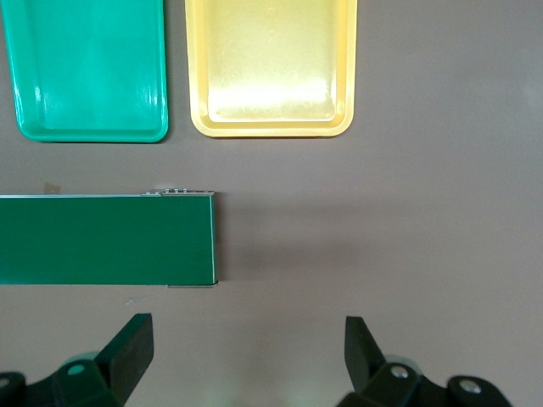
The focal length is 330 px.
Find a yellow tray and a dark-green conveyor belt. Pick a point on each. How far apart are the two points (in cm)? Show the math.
Yellow tray: at (271, 60), depth: about 54.3 cm
Dark-green conveyor belt: at (102, 242), depth: about 53.1 cm
Offset across the image: about 40.8 cm
Depth offset = 54.3 - 53.1 = 1.2 cm
Distance = sqrt(offset across the image^2 + depth offset^2) = sqrt(40.8^2 + 1.2^2) = 40.8 cm
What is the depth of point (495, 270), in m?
0.605
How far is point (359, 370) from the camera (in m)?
0.124
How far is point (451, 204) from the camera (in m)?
0.583
